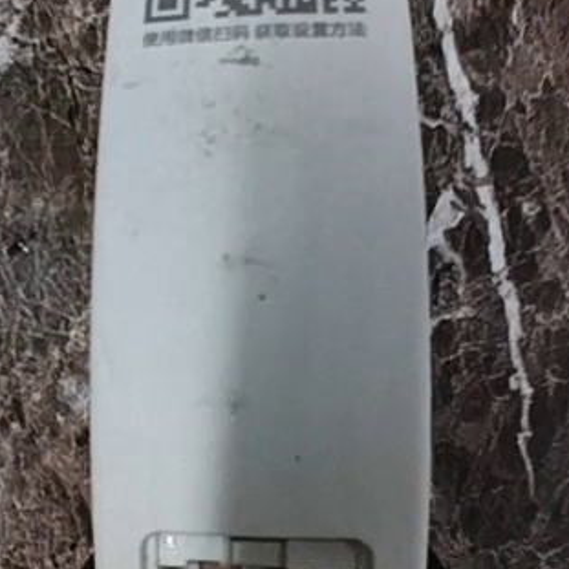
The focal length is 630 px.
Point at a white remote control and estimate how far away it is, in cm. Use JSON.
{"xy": [260, 286], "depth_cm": 5.9}
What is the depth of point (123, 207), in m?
0.06
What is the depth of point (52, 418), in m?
0.13
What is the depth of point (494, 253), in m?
0.16
